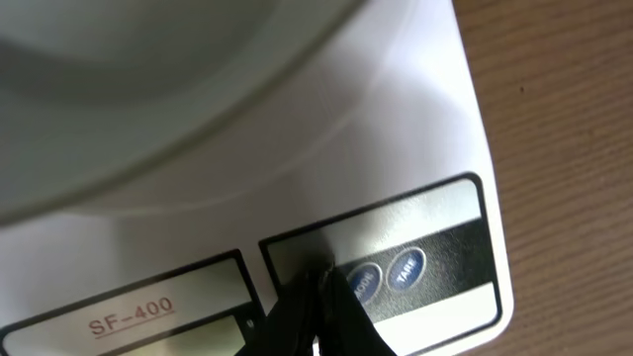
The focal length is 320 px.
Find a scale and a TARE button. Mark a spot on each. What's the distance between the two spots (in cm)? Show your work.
Scale: pixel (148, 271), depth: about 8.8 cm
TARE button: pixel (406, 271), depth: about 9.9 cm
Gap across the image: about 7.4 cm
Depth gap = 9.9 - 8.8 = 1.1 cm
Total distance = sqrt(gap across the image^2 + depth gap^2) = sqrt(7.4^2 + 1.1^2) = 7.5 cm
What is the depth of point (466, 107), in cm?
9.3
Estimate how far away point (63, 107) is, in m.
0.082
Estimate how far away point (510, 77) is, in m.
0.117
